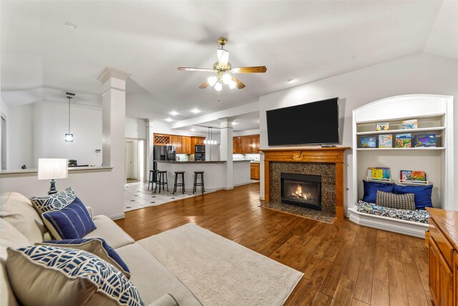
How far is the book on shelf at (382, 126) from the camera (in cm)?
322.1
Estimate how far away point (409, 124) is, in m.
2.973
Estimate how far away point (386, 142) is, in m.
3.201
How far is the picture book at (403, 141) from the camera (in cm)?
305.9
